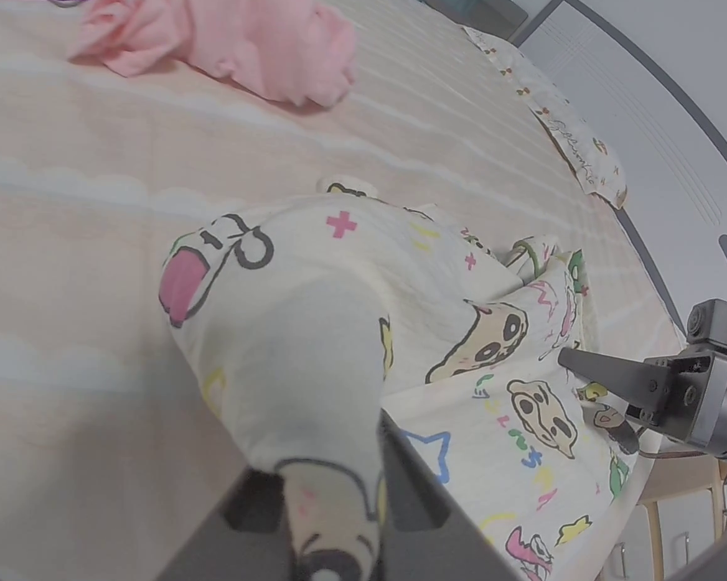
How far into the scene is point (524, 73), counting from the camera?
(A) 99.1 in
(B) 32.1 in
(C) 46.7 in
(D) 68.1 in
(B)
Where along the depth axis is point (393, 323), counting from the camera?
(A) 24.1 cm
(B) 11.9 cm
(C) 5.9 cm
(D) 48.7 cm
(B)
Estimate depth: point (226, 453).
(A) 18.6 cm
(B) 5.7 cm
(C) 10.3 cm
(C)
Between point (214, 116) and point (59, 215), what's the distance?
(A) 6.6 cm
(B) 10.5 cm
(B)
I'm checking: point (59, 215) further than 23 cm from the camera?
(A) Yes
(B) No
(B)
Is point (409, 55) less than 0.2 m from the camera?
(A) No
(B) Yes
(A)
